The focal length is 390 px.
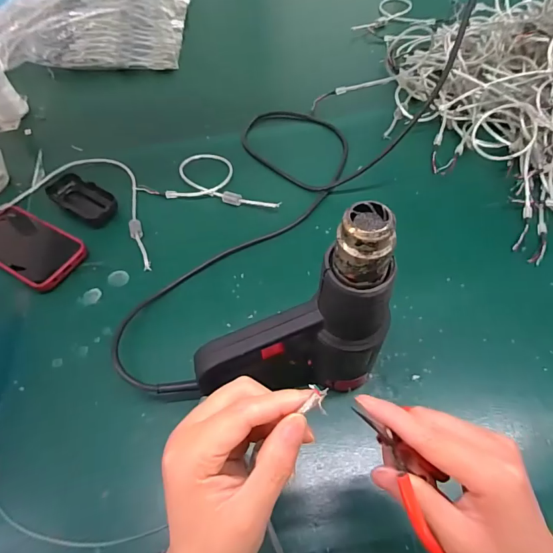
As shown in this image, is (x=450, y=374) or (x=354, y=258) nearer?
(x=354, y=258)

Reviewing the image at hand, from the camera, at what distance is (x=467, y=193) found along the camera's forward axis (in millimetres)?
543

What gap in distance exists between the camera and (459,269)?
48.2 cm

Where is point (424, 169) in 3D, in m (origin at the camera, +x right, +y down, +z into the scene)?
(0.219, -0.159, 0.578)

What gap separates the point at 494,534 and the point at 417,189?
451 mm

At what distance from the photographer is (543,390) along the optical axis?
0.398 m

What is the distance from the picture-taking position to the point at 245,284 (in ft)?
1.604

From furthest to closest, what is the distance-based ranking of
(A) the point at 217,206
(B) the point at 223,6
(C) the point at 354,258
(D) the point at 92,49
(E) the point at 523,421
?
(B) the point at 223,6
(D) the point at 92,49
(A) the point at 217,206
(E) the point at 523,421
(C) the point at 354,258

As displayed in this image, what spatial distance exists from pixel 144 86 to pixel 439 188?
1.842 feet

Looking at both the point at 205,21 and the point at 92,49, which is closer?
the point at 92,49

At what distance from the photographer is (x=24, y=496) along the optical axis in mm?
371

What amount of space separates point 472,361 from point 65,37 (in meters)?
0.891

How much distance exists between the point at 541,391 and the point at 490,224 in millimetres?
218

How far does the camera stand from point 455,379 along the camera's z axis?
41.1cm

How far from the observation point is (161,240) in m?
0.525

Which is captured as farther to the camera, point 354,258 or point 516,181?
point 516,181

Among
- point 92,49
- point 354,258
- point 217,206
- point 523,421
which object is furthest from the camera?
point 92,49

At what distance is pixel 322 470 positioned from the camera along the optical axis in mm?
370

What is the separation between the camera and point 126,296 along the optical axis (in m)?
0.484

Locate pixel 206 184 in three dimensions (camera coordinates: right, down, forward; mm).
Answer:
(-103, -136, 577)

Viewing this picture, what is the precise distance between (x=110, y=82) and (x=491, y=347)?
78.1 cm

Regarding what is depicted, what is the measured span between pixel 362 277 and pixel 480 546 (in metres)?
0.158

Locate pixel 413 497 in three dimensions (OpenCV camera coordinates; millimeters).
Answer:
(72, 116, 205)
